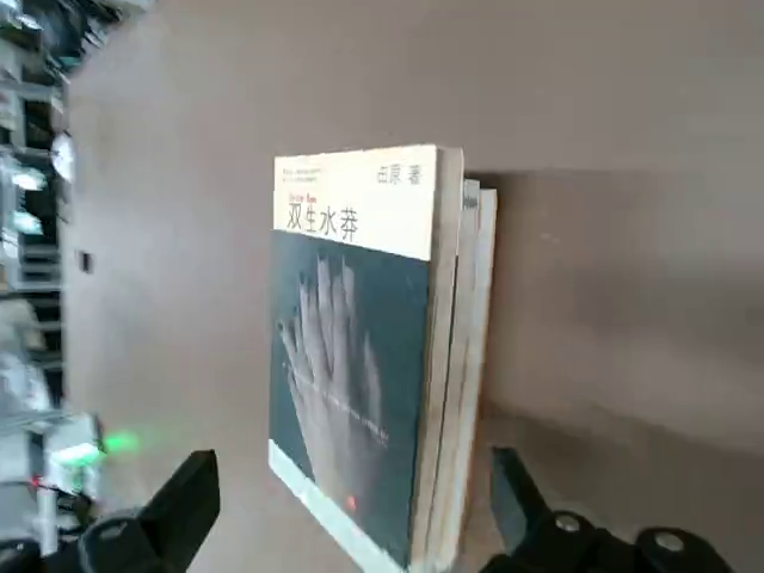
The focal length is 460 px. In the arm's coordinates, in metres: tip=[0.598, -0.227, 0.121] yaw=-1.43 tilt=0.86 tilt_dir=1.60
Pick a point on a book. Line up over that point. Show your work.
Book: pixel (383, 241)
Spot straight below the gripper: (546, 390)
Error right in the picture ≈ -0.050 m
Error up in the picture ≈ 0.076 m
Picture right, in the arm's axes = (cos(yaw), sin(yaw)) = (cos(-1.43), sin(-1.43)) = (0.140, -0.990)
Picture up, in the arm's axes = (-sin(yaw), cos(yaw)) = (0.990, 0.140)
Move = error right × picture right + error up × picture up = -0.050 × (0.140, -0.990) + 0.076 × (0.990, 0.140) = (0.068, 0.060) m
New position = tip + move = (0.598, -0.227) + (0.068, 0.060) = (0.666, -0.167) m
Distance to move = √(0.068² + 0.060²) = 0.091 m
Already lined up (within 0.02 m)? 0.091 ≥ 0.02, so no
